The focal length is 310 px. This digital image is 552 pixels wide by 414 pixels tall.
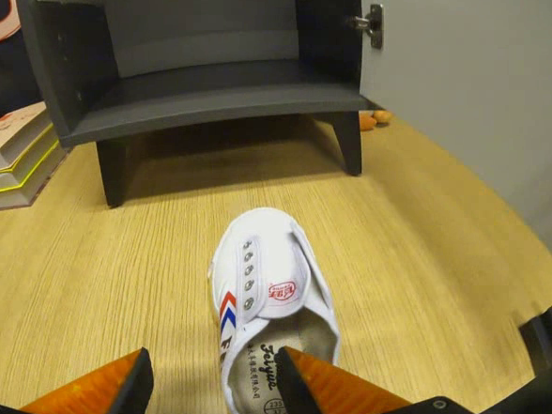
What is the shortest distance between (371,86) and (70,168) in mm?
501

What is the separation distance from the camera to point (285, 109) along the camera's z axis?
0.330 metres

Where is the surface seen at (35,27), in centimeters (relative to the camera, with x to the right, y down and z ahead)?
(-21.6, -21.5, 17.9)

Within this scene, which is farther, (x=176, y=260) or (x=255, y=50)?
(x=255, y=50)

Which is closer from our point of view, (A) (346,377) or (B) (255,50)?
(A) (346,377)

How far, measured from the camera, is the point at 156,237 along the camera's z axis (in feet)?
1.038

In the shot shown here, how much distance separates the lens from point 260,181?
1.350ft

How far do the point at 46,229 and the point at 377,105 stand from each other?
0.462 metres

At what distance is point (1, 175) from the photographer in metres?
0.315

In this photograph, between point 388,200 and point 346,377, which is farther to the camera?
point 388,200

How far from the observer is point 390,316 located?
23.7 centimetres

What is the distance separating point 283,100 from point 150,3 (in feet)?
1.131

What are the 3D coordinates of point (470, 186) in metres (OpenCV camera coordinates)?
(0.319, -0.044, 0.426)

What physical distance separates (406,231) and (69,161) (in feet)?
1.877

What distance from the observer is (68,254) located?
11.30 inches

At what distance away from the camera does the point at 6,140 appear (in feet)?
1.023

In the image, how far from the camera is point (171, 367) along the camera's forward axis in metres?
0.192

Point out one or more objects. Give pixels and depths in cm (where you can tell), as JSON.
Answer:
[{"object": "white shoe", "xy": [272, 321]}, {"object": "wood-grain tabletop", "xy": [11, 293], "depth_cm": 23.0}]
